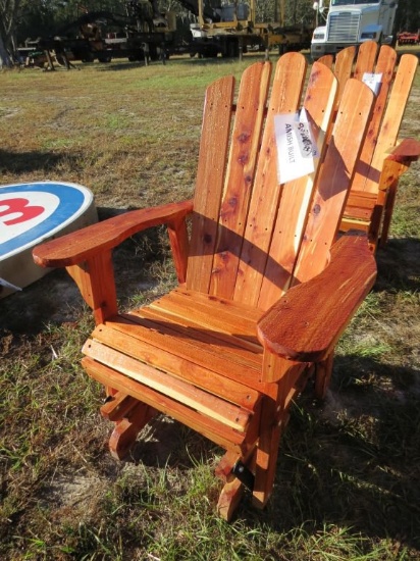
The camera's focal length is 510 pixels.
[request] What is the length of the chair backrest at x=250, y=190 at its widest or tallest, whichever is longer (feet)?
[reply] 2.6
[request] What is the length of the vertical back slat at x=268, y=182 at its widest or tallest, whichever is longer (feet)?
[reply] 2.6
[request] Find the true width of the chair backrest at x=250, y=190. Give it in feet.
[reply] 1.6
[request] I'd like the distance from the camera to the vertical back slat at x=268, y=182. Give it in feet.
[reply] 5.2
